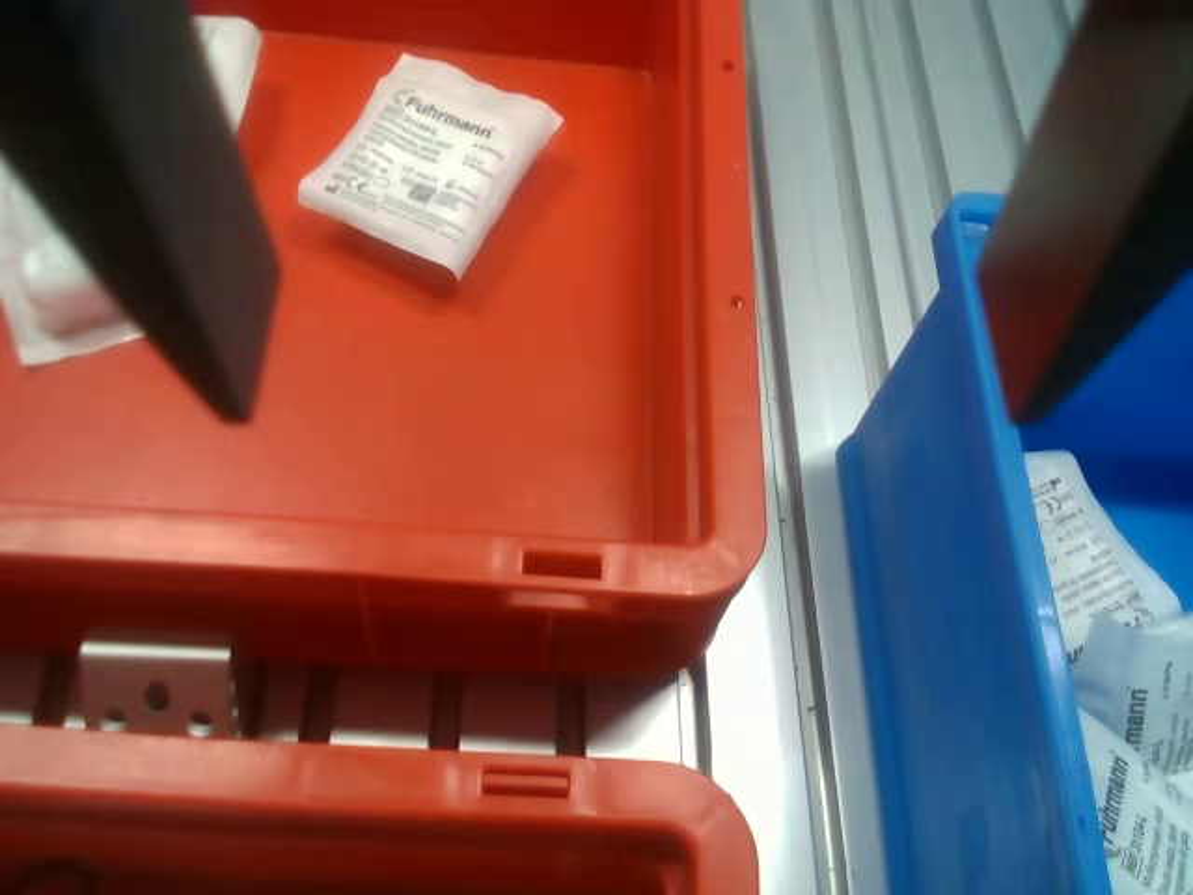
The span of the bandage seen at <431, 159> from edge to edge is 6.7 centimeters.
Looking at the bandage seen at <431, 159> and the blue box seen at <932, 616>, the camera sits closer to the blue box.
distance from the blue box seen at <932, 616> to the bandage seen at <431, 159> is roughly 24.6 centimeters
